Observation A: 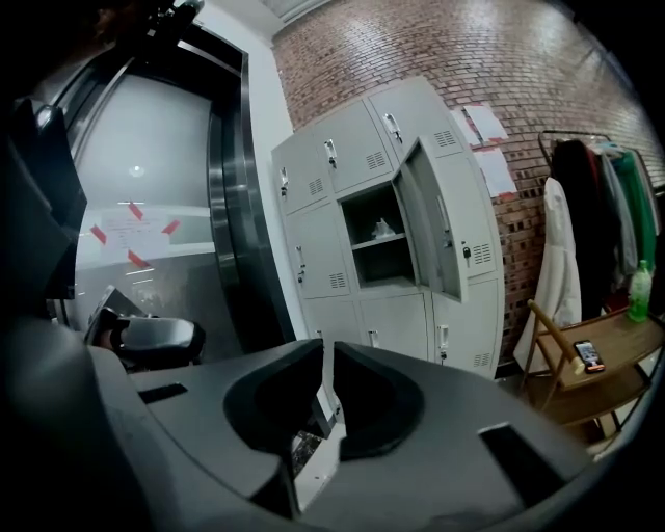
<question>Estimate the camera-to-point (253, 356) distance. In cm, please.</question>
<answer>7.0cm</answer>
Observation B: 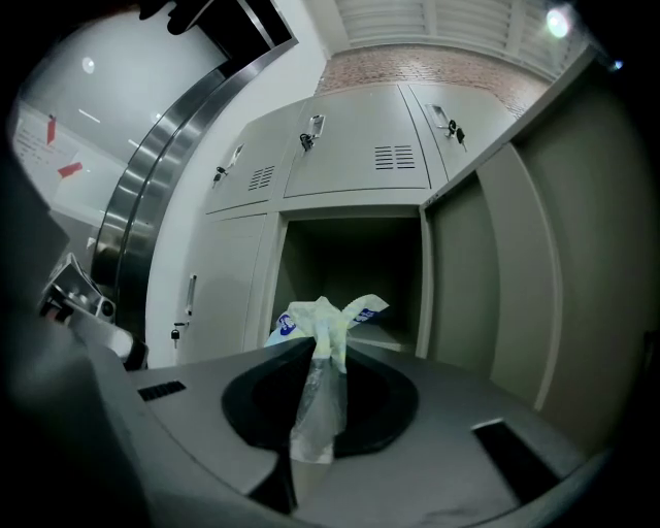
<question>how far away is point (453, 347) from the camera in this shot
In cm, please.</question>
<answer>12.8cm</answer>
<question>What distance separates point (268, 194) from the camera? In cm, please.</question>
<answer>30.5cm</answer>
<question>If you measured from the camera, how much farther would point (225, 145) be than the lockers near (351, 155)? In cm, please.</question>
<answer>20.0cm</answer>
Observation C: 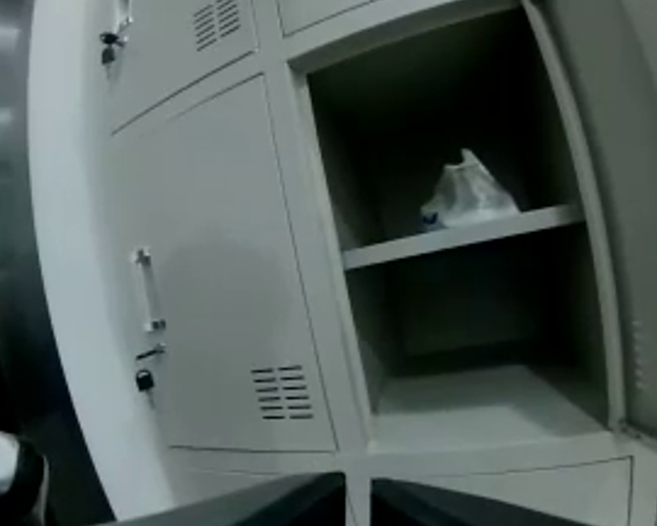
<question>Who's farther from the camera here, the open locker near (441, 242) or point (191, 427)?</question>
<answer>point (191, 427)</answer>
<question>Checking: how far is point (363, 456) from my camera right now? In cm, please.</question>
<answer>35.5cm</answer>
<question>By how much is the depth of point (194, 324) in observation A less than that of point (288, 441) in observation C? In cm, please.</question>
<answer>29.2cm</answer>
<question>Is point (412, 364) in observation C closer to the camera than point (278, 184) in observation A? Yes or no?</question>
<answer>yes</answer>
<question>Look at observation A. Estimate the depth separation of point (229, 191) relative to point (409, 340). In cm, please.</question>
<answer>14.9cm</answer>
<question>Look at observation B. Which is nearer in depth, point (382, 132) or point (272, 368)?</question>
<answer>point (272, 368)</answer>
